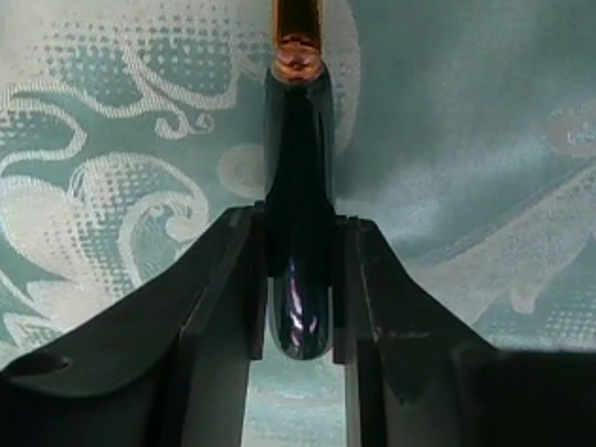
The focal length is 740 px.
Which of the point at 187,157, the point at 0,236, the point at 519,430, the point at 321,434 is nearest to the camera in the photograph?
the point at 519,430

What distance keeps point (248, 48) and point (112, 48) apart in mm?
25

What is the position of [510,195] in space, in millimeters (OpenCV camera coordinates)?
(44, -6, 154)

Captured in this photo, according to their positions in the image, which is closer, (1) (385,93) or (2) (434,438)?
(2) (434,438)

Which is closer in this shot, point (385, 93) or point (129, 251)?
point (385, 93)

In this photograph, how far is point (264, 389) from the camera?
210mm

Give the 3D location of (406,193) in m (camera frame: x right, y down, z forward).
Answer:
(0.023, -0.006, 0.156)

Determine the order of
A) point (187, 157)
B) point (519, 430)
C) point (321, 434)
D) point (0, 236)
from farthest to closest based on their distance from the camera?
1. point (321, 434)
2. point (0, 236)
3. point (187, 157)
4. point (519, 430)

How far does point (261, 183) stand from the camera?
0.515 ft

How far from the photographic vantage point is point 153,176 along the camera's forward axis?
157 millimetres

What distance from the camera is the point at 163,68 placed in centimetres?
13.8

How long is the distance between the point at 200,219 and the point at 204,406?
0.253ft

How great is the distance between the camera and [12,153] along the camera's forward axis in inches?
6.12

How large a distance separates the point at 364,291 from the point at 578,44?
0.06m

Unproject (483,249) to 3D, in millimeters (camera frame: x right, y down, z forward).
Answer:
(42, 6, 166)

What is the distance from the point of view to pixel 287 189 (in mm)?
134

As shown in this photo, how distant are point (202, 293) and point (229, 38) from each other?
0.05m

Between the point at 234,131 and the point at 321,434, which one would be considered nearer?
the point at 234,131

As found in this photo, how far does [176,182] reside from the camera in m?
0.16

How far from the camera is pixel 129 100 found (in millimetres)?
144

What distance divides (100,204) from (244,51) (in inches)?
2.06

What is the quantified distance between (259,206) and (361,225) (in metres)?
0.02

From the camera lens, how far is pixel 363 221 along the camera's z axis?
0.464 feet
